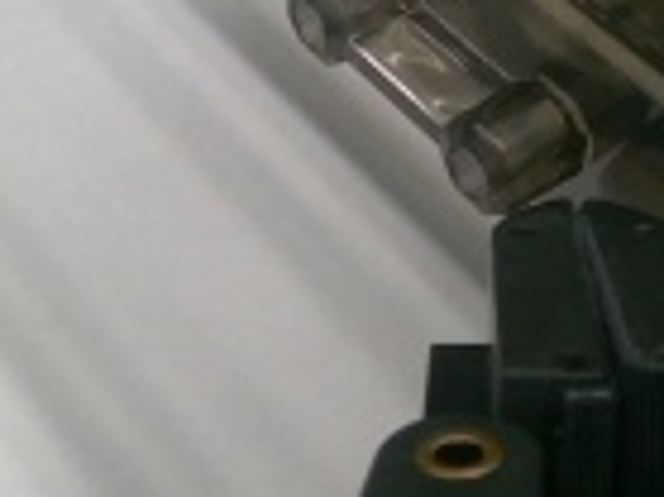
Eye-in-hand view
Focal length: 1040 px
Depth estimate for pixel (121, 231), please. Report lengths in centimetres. 19.8 centimetres
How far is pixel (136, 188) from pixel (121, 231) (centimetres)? 1.0 centimetres
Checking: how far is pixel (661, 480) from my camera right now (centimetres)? 7.2 centimetres
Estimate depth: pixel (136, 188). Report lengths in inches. 8.0 inches
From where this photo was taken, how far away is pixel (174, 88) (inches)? 8.6 inches
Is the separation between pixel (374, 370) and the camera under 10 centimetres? No
